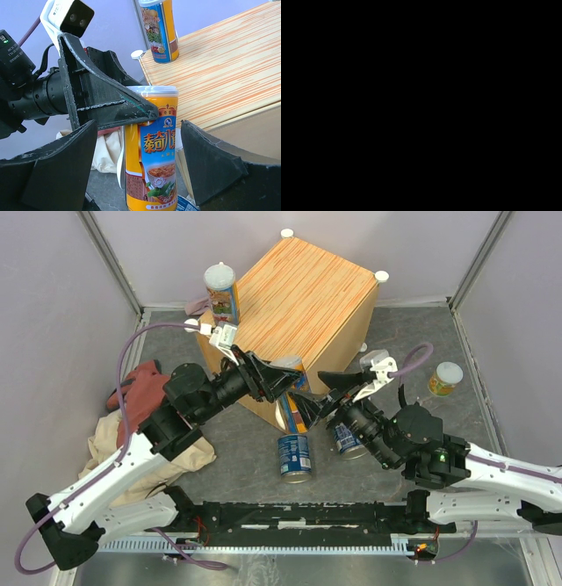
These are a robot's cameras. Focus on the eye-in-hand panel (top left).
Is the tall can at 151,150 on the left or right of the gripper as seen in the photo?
right

